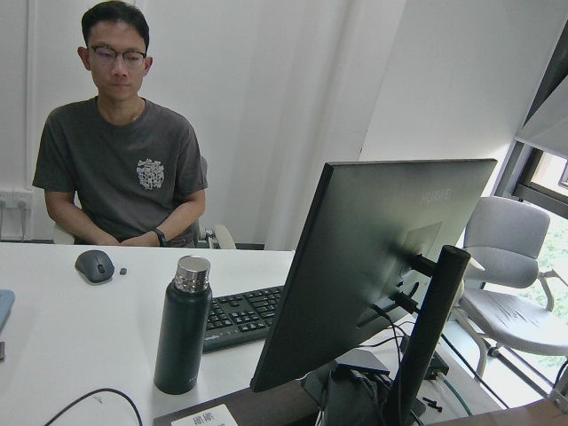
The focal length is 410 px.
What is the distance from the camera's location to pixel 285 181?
2170 millimetres

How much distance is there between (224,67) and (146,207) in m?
1.112

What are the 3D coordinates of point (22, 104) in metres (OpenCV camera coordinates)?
(-1.203, -0.493, 1.875)

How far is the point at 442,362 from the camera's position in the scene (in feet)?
2.724

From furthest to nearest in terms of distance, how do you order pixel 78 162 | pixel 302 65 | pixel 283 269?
pixel 302 65 → pixel 78 162 → pixel 283 269

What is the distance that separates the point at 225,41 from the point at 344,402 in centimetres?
189.4

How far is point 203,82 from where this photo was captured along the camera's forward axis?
7.026 ft

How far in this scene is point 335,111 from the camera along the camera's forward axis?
2.017 m

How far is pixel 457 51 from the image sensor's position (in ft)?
5.928

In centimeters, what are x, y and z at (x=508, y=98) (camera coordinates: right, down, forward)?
(110.7, -56.0, 203.4)

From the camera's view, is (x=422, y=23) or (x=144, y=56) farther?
(x=422, y=23)

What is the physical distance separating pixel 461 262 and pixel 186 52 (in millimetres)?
1860

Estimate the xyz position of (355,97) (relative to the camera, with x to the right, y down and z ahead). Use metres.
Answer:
(0.323, -0.527, 1.887)

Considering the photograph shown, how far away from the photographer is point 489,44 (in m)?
1.853

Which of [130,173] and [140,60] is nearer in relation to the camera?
[140,60]

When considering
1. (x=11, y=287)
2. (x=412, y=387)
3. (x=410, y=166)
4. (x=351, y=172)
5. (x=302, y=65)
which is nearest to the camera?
(x=351, y=172)

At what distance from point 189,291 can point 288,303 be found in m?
0.196

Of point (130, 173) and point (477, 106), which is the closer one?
point (130, 173)

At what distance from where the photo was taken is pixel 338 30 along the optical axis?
6.293 feet

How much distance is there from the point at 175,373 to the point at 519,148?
2.146 meters

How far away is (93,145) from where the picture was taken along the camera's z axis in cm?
124.7

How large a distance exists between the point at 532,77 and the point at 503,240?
0.825m

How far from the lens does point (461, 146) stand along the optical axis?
204.8cm
